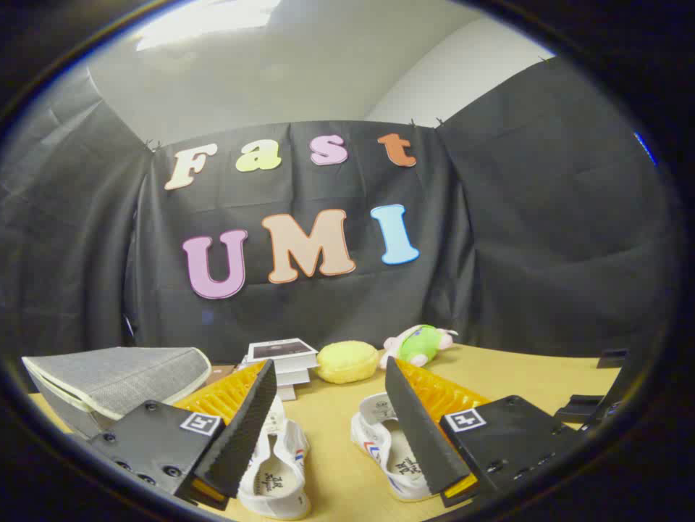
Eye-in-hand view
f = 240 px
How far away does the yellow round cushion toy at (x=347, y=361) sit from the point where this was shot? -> I'd say 48.5 cm.
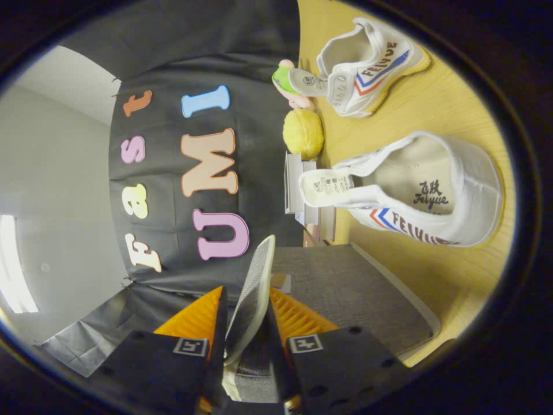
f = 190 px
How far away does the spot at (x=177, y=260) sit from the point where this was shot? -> I'd say 105.0 cm.
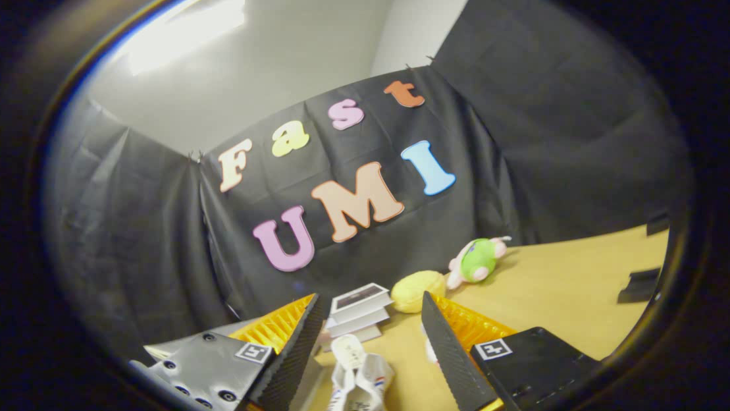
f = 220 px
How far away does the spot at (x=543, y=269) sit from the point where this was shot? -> I'd say 33.9 cm.
